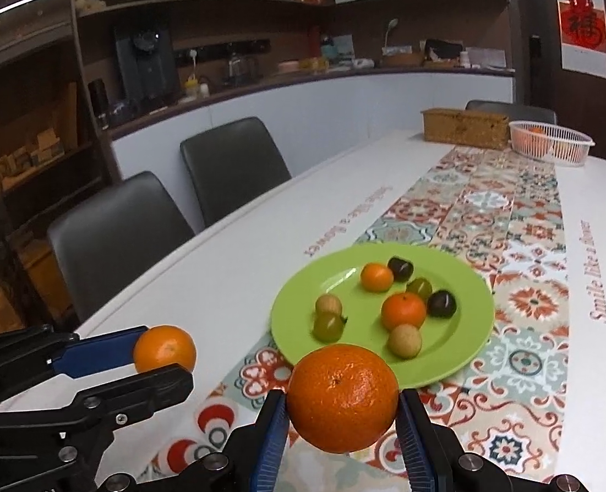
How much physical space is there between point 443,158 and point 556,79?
169.7cm

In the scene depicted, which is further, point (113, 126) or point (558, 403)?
point (113, 126)

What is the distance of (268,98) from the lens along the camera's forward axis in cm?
135.1

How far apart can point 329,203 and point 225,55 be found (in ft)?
4.726

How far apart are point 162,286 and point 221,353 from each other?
0.208 meters

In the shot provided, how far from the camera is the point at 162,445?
0.784 ft

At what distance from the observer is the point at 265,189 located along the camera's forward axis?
122.9 cm

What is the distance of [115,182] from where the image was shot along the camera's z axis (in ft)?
3.190

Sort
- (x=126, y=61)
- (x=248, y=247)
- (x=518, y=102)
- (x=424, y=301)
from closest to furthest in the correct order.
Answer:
(x=424, y=301), (x=248, y=247), (x=126, y=61), (x=518, y=102)

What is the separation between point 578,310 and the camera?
27.1cm

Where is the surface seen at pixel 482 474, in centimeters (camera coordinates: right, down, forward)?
(4.2, 5.3, 5.9)

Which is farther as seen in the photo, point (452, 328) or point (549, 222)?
point (549, 222)

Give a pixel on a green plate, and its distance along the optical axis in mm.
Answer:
(470, 346), 246 mm

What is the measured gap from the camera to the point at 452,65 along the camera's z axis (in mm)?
1664

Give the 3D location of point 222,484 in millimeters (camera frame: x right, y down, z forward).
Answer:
(-22, 57, 67)

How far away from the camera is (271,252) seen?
499 mm

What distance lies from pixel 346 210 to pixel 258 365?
0.350 meters

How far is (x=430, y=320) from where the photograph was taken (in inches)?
11.90

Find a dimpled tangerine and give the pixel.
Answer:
(343,398)
